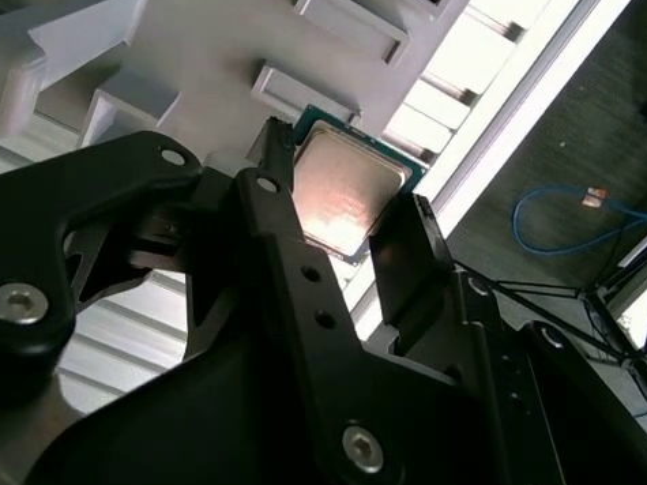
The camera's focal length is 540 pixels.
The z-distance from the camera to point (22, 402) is 2.5 inches.
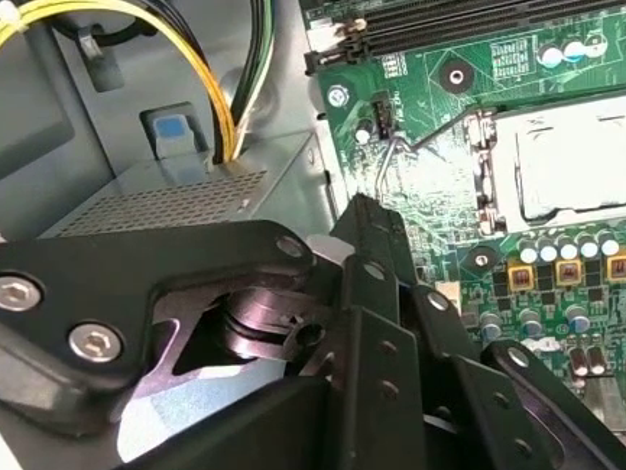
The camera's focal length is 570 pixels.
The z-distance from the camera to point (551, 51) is 7.5 inches.
